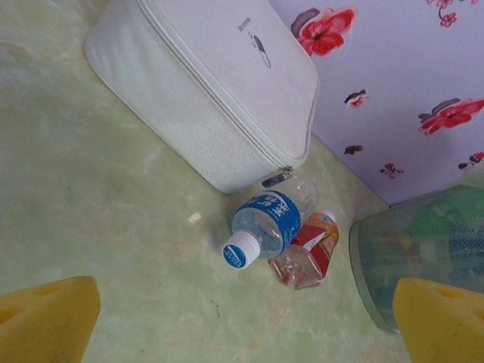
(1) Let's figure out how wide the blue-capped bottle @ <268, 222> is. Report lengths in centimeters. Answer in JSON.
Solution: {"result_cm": 5.9}
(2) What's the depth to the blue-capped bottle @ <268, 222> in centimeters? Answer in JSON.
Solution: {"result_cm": 28.7}
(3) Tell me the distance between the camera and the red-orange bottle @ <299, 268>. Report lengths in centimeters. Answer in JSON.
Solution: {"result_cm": 32.8}
